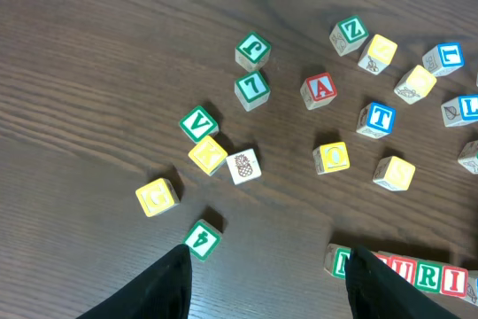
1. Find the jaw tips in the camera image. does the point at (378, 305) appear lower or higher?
The point at (378, 305) is lower in the camera image.
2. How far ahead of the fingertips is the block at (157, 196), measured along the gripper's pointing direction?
172 mm ahead.
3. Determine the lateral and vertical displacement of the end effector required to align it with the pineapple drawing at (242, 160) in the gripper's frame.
The gripper should go 25 mm left and 62 mm down.
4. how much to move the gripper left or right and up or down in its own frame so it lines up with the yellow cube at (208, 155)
The sideways and vertical offset from the gripper's axis to the yellow cube at (208, 155) is 60 mm left and 56 mm down.
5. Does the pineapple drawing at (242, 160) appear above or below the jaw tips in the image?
In the image, the pineapple drawing at (242, 160) is above the jaw tips.
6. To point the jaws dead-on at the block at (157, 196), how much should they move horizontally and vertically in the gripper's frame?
The sideways and vertical offset from the gripper's axis to the block at (157, 196) is 110 mm left and 88 mm down.
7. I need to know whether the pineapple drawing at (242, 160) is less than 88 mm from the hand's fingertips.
No
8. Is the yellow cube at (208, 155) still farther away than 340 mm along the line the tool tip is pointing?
No
